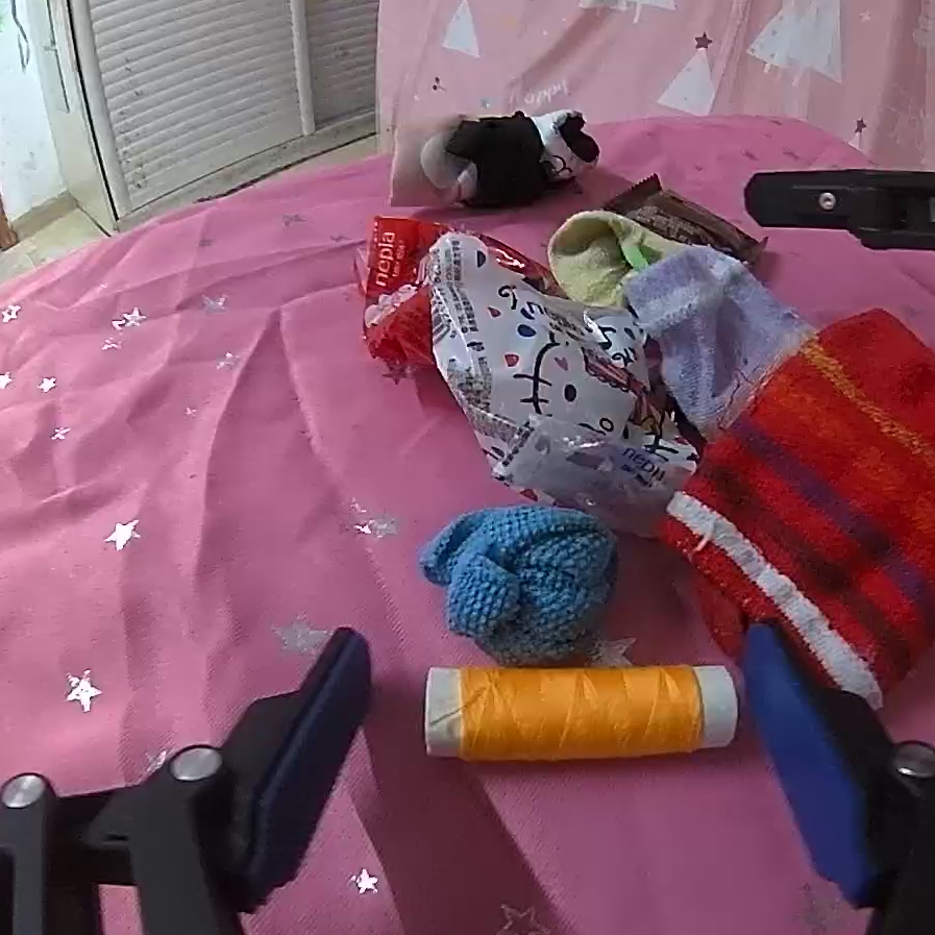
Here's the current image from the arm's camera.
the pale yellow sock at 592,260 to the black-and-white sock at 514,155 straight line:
83 mm
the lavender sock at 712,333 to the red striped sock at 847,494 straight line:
52 mm
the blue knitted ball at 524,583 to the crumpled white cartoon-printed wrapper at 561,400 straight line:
40 mm
